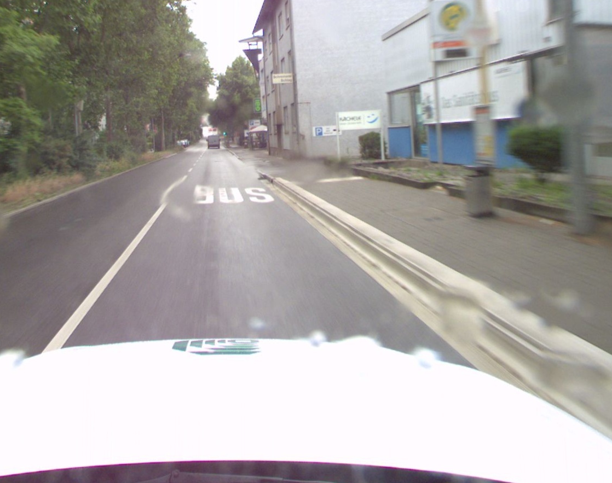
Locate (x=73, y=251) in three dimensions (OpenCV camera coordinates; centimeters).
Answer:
(-331, 16, 723)

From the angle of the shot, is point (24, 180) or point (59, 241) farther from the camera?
point (24, 180)

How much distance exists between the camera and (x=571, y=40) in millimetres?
6684

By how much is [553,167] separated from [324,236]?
6934mm

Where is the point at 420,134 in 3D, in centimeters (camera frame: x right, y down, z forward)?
(444, -436, 2225)

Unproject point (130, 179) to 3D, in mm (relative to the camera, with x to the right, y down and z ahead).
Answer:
(-7145, -2407, 20575)

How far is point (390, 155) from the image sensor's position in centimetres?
2307

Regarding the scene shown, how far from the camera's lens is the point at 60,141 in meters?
17.2

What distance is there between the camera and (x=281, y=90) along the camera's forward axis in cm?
3348

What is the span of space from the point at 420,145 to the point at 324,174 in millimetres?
6030

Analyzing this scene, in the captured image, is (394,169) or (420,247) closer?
(420,247)

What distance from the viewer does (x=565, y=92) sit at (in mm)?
6872

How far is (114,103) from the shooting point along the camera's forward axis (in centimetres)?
3619

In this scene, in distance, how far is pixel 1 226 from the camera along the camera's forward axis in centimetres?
935

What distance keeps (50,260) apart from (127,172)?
64.1ft

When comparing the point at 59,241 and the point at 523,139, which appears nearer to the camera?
the point at 59,241

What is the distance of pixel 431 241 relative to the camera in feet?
22.9

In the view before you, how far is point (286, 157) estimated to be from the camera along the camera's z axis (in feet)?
109

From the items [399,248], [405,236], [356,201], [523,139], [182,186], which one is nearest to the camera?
[399,248]

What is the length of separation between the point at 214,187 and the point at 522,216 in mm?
10388

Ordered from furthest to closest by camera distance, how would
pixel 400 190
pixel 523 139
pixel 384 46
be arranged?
1. pixel 384 46
2. pixel 400 190
3. pixel 523 139

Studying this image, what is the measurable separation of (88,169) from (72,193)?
14.6 ft

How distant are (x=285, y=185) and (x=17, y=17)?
381 inches
